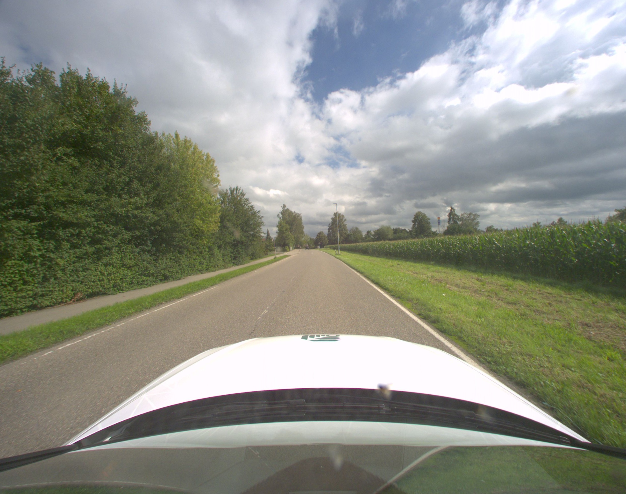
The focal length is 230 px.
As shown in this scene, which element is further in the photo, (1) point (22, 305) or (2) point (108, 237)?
(2) point (108, 237)

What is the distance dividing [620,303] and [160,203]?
744 inches

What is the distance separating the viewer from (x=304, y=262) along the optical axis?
21701 mm

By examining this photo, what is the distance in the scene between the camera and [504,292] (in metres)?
6.85

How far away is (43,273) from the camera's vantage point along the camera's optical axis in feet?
26.5

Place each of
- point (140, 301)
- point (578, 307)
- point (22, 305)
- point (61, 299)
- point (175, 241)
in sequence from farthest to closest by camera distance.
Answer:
point (175, 241) > point (61, 299) > point (22, 305) > point (140, 301) > point (578, 307)

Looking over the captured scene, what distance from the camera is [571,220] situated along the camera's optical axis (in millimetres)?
9123

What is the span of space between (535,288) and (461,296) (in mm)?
2887

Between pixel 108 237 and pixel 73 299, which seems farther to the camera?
pixel 108 237

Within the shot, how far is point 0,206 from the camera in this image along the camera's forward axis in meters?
7.09

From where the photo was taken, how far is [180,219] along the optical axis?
13205 millimetres

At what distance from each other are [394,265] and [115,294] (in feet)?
51.2

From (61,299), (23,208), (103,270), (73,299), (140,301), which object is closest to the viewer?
(140,301)

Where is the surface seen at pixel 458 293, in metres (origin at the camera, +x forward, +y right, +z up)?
(7.03, 4.24, -1.41)

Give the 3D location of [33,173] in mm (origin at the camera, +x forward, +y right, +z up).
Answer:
(6533, -7924, 1984)

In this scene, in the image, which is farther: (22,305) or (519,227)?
(519,227)

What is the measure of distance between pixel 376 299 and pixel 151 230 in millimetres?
12368

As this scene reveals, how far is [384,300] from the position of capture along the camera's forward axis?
6.25 meters

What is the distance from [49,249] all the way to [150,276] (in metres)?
5.20

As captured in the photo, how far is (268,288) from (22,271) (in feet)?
25.6

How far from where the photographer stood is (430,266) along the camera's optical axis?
548 inches

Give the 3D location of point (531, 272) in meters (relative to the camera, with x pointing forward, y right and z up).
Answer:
(10.25, 9.38, -1.15)

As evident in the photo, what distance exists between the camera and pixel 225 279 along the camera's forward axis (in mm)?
11835
